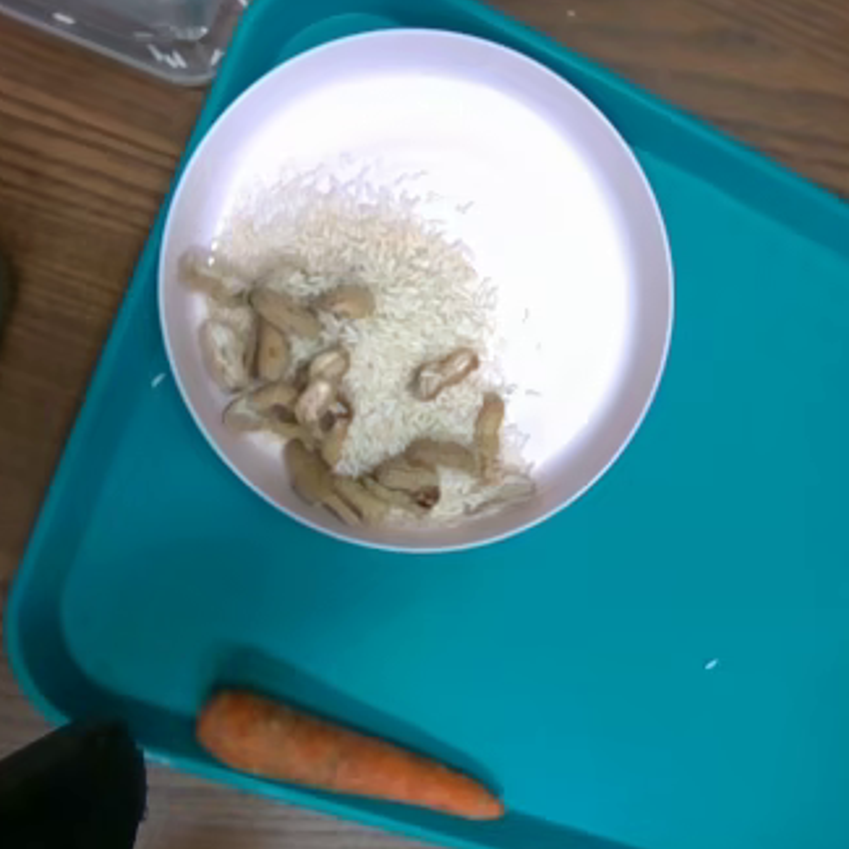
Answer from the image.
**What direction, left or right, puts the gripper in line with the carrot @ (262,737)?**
To bring the tool in line with the carrot @ (262,737), nudge it left.

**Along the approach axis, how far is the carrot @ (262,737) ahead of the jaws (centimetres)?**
The forward distance from the fingertips along the gripper's axis to the carrot @ (262,737) is 16 cm.

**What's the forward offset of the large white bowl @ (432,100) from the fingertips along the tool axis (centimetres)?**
The approach-axis offset between the TCP and the large white bowl @ (432,100) is 26 cm.

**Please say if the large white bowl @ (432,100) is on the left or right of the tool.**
With the gripper as reference, the large white bowl @ (432,100) sits to the left.

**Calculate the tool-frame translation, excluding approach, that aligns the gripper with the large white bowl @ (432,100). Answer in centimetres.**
In the gripper's own frame, pointing the fingers straight at the large white bowl @ (432,100) calls for a shift of 3 cm left and 5 cm up.

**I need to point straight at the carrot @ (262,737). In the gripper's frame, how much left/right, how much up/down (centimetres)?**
The in-plane displacement from the gripper axis to the carrot @ (262,737) amounts to 9 cm left and 16 cm down.

